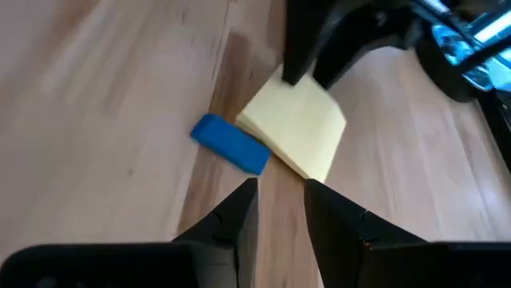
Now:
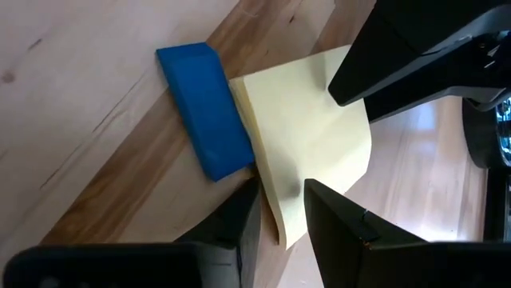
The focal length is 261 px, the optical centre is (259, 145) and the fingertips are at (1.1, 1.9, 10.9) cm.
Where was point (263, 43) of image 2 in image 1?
[241, 94]
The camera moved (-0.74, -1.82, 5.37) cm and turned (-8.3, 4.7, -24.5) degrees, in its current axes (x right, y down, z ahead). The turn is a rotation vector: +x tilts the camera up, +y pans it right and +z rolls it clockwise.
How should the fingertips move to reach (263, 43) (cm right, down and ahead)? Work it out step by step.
Same point in image 1: (241, 94)
Lens distortion: small, but the parallax is too slight for a reliable depth
Depth by eye: about 10.9 cm
Right of the camera = (x - centre x) * depth / focal length = (263 - 259) * 10.9 / 261 = 0.2 cm
Down from the camera = (y - centre y) * depth / focal length = (43 - 145) * 10.9 / 261 = -4.3 cm
From the fingertips = (right, down, depth) - fingertips = (0.2, -4.3, 10.9) - (1.1, 1.9, 10.9) = (-0.9, -6.2, 0.0) cm
Would closing now pinch that exact spot? no
